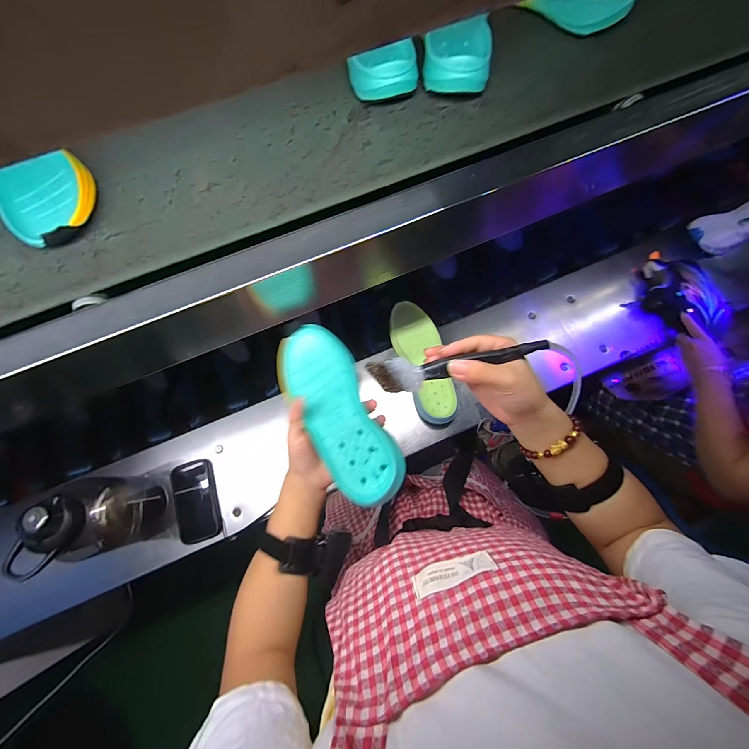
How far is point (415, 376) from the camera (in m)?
0.285
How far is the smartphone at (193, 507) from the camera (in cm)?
65.8
